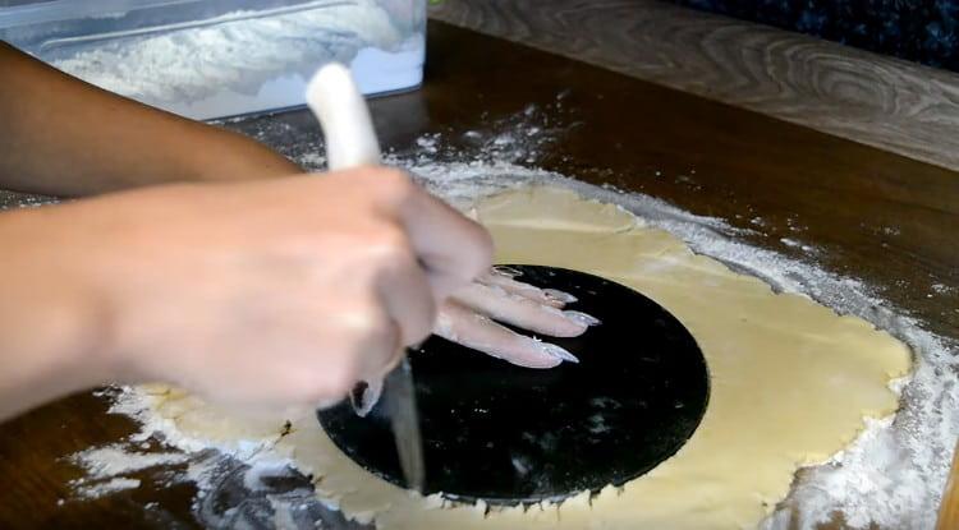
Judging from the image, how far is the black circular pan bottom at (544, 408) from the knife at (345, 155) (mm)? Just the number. 241
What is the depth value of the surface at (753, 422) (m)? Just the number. 0.885
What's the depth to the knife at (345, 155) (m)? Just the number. 0.691
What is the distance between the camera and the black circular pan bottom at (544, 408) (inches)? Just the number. 34.0
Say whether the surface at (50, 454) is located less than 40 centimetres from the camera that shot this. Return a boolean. false
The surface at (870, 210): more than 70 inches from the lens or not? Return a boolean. false
